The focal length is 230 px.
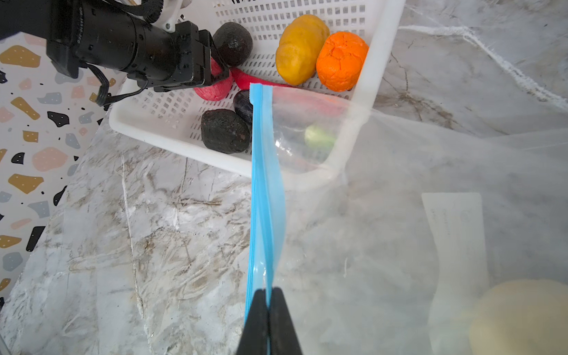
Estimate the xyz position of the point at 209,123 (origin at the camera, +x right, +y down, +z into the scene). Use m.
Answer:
(-0.101, -0.068, 0.304)

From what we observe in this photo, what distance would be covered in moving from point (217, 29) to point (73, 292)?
49.1 centimetres

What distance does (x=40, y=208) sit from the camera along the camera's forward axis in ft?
1.676

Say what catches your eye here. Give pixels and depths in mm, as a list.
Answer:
- basket [386, 35]: 189 mm

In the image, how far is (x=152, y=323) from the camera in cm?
30.0

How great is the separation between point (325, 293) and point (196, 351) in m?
0.164

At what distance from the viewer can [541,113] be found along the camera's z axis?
228 millimetres

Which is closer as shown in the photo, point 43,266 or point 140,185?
point 140,185

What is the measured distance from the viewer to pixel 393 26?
0.623 feet

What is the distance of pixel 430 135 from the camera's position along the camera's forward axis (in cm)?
25.5

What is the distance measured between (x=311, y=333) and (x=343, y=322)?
33 millimetres

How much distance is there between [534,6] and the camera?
0.261 m

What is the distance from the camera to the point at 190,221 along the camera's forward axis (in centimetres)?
33.3

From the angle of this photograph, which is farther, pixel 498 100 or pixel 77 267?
pixel 77 267

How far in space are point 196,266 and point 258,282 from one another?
0.726 ft

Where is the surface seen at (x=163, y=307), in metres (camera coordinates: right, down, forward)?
(-0.159, 0.160, 0.302)

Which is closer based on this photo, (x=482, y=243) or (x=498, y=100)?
(x=482, y=243)

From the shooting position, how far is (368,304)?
226 millimetres
